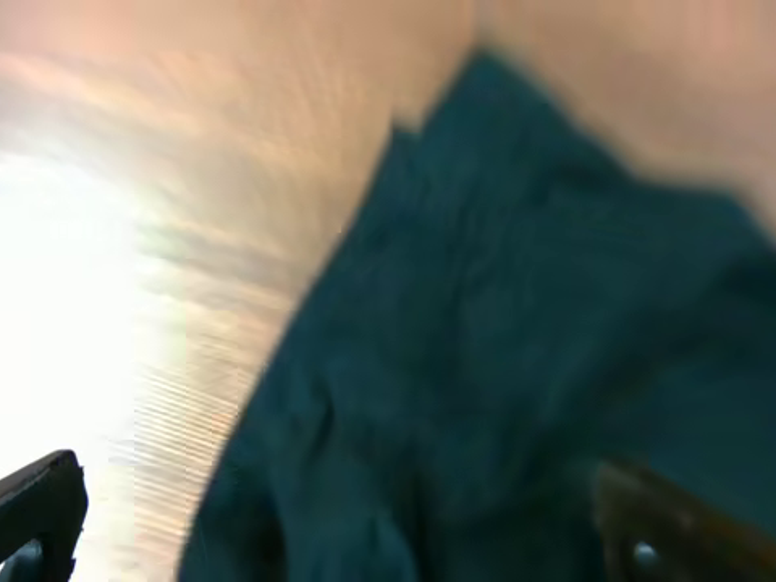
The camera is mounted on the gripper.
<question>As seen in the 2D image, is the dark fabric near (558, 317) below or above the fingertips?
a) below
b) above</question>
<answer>b)</answer>
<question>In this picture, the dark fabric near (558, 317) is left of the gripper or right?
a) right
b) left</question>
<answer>a)</answer>
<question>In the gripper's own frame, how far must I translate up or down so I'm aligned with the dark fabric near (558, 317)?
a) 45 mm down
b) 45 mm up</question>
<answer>a)</answer>
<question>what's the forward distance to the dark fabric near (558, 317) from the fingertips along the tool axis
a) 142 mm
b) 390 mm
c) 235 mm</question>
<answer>a)</answer>
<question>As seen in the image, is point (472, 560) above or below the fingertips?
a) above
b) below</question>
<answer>b)</answer>
